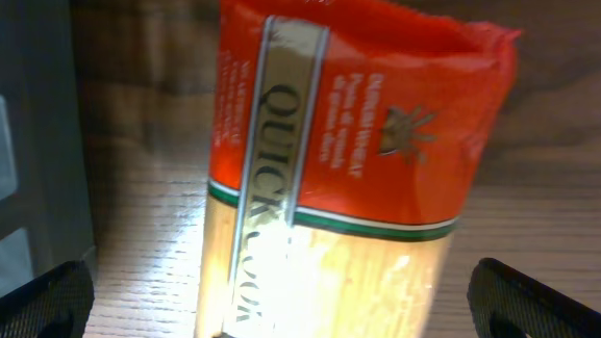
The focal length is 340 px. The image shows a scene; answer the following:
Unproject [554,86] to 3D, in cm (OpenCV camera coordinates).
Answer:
(8.6, -2.8, 11.8)

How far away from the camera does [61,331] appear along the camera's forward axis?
82 mm

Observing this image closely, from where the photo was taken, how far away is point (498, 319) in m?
0.09

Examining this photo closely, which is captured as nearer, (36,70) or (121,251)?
(36,70)

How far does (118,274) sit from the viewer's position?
147 mm

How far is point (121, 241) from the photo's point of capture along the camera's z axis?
0.14 metres

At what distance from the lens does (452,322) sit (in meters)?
0.15

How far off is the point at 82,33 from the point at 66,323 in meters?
0.10

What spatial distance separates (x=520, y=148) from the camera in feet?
0.41

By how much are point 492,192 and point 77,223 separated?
0.16 meters

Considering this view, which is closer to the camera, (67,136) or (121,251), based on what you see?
(67,136)

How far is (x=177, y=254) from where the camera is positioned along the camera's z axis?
0.14 metres

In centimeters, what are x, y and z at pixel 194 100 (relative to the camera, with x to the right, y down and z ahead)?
(-3.9, -2.5, 12.3)

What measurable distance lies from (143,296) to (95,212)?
0.04 metres

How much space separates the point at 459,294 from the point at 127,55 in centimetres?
16.1

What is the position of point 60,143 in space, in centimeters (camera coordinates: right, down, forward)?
(-8.7, -0.9, 11.7)

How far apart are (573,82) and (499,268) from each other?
7.5 cm

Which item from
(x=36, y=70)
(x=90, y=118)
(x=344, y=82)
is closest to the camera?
(x=344, y=82)

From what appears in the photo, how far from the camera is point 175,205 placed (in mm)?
136

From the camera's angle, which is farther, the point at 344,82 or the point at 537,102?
the point at 537,102

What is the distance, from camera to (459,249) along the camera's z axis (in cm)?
13.6

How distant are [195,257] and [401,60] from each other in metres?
0.11

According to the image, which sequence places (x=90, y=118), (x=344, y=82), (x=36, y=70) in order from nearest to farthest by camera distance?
(x=344, y=82) < (x=36, y=70) < (x=90, y=118)
